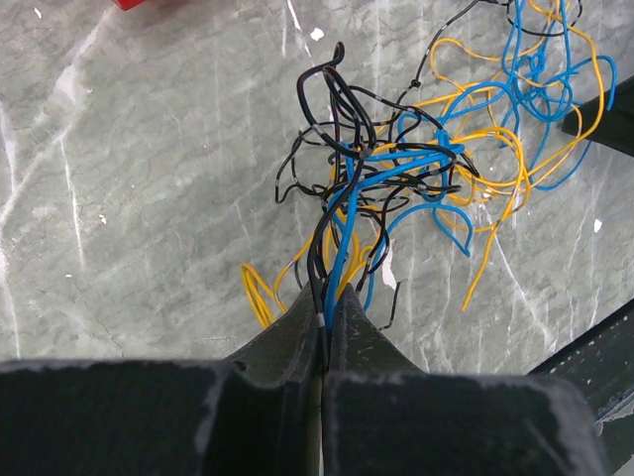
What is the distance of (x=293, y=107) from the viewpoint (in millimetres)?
228

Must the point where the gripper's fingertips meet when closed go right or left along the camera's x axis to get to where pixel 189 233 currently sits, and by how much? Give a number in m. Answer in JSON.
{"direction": "left", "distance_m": 0.069}

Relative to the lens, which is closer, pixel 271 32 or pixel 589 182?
pixel 271 32

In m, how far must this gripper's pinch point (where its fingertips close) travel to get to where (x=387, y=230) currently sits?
0.109

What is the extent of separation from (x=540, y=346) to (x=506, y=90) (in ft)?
0.591

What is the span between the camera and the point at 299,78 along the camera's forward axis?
0.746ft

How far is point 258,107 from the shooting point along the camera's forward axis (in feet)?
0.732

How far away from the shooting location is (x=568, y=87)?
0.279 m

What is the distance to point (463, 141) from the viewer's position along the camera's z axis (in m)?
0.262

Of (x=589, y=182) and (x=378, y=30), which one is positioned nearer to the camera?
(x=378, y=30)

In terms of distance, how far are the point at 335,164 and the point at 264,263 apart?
0.213ft

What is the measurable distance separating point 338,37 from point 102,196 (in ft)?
0.478

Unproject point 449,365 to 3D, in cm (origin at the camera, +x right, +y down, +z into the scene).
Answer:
(8.6, 8.3, 27.1)

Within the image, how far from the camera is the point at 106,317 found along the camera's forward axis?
0.685 feet

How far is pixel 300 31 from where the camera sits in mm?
227

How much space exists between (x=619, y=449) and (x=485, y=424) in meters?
0.405

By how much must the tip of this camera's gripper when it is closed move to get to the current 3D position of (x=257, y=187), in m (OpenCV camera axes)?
(-0.037, -0.044, 0.076)

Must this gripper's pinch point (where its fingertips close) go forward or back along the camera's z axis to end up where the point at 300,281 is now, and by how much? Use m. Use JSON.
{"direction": "forward", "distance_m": 0.088}

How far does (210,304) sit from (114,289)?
45mm

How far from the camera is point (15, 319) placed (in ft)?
0.649

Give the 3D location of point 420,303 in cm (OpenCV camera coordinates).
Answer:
(6.5, 4.1, 26.1)

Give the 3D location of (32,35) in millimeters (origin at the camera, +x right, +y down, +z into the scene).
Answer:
(-121, -87, 192)

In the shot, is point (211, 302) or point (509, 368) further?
point (509, 368)

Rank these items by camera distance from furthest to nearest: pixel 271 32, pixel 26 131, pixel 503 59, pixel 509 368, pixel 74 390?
pixel 509 368 → pixel 503 59 → pixel 271 32 → pixel 26 131 → pixel 74 390

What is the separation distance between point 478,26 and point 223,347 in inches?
9.61

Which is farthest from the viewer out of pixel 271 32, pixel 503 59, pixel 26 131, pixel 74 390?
pixel 503 59

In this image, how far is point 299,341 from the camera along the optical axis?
3.59 inches
